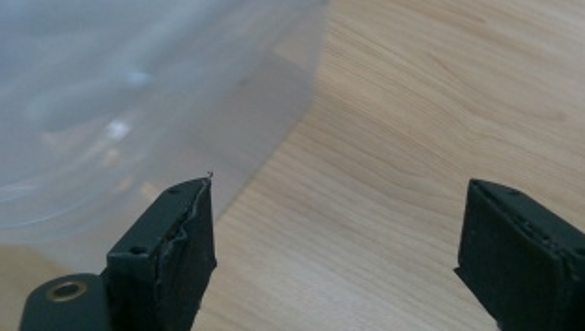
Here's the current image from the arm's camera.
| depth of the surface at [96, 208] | 0.216 meters. |
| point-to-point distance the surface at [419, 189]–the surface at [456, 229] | 0.029 meters. |
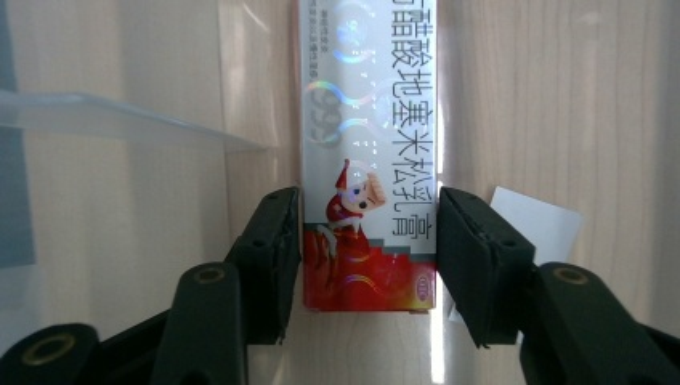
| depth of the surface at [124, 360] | 0.061 meters. |
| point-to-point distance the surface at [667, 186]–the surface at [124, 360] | 0.176 meters. |
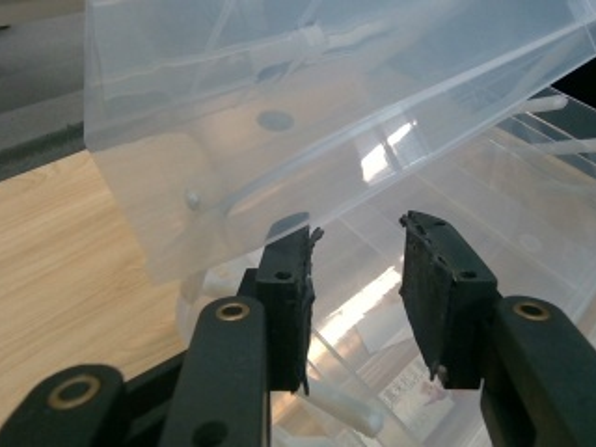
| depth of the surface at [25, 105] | 1.503 meters. |
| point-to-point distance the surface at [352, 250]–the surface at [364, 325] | 0.078 meters. |
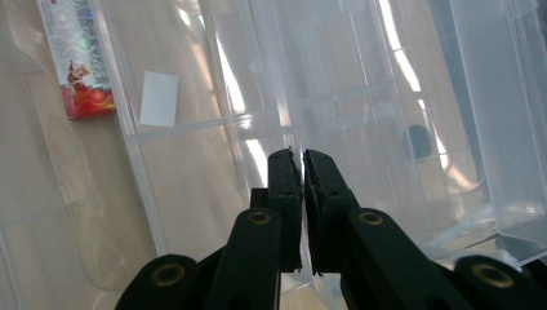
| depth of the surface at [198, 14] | 0.285 meters. |
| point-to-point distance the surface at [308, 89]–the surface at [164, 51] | 0.149 meters. |
